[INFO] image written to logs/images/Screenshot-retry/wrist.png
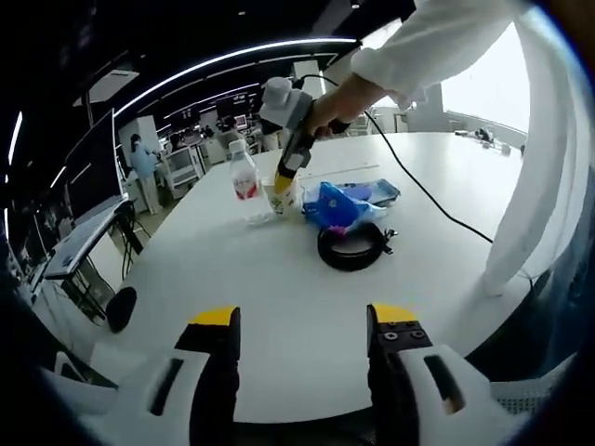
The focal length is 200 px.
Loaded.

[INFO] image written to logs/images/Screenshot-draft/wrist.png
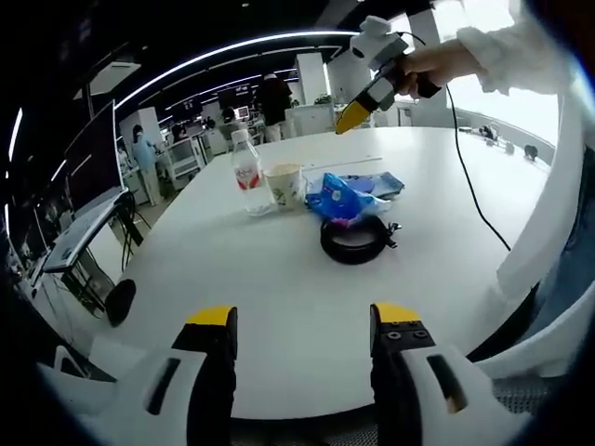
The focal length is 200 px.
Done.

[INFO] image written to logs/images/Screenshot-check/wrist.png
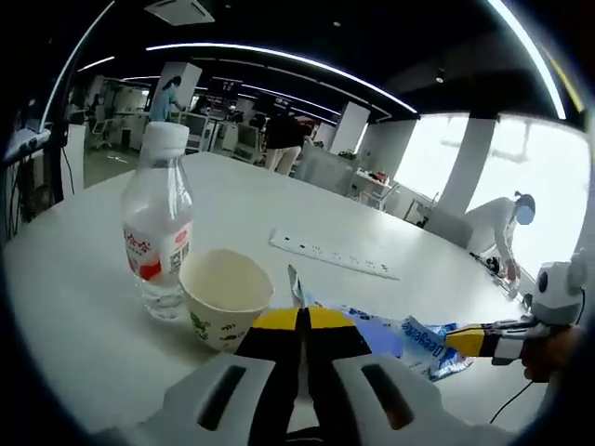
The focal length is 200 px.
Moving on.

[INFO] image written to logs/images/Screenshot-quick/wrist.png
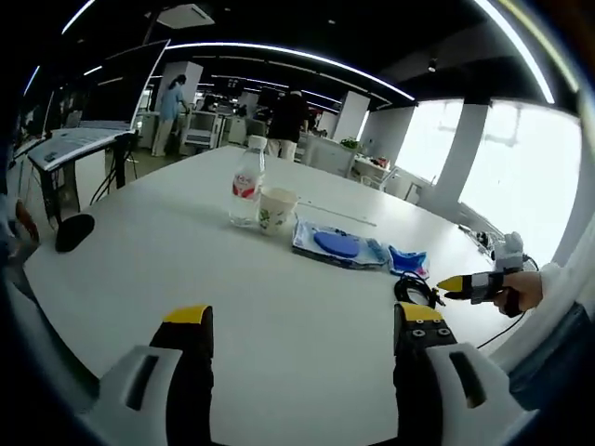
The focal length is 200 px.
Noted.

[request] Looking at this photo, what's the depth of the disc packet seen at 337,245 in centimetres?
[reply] 40.6 centimeters
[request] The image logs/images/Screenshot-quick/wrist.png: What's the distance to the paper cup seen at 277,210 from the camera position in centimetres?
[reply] 35.4 centimeters
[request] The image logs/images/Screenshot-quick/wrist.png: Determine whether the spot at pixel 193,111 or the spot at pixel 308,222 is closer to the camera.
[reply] the spot at pixel 308,222
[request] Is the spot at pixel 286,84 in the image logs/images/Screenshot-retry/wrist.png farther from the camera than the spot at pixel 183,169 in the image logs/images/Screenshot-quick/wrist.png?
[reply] no
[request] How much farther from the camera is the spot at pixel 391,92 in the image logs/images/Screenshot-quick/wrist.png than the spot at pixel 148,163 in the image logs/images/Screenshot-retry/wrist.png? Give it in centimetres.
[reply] 152.6 centimeters
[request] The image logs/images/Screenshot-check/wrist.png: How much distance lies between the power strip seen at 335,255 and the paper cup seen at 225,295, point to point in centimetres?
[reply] 27.5 centimeters
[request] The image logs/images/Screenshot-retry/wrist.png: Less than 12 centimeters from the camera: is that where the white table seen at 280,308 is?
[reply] no
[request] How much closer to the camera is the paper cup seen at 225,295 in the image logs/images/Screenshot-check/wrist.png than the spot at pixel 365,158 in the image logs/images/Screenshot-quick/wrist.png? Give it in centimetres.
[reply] 366.8 centimeters
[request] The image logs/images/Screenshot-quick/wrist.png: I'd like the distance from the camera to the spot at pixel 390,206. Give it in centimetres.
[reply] 92.8 centimeters
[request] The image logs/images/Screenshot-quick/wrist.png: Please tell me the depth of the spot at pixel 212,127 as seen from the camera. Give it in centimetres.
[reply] 243.2 centimeters
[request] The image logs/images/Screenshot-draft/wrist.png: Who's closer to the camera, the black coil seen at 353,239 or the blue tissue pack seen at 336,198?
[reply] the black coil
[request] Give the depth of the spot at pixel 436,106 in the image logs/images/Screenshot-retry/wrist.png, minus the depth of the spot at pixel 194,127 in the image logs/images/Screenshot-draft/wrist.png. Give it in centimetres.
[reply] -83.9 centimeters
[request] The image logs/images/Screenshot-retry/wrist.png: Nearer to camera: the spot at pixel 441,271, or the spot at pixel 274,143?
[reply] the spot at pixel 441,271
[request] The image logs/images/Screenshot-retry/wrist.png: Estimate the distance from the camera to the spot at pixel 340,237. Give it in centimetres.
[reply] 31.4 centimeters
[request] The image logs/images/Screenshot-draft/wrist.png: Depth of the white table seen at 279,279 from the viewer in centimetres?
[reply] 25.7 centimeters
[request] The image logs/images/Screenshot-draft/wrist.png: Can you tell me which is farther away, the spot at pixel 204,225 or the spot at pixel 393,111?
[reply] the spot at pixel 393,111
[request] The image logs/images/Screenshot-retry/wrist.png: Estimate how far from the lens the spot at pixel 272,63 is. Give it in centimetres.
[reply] 422.7 centimeters
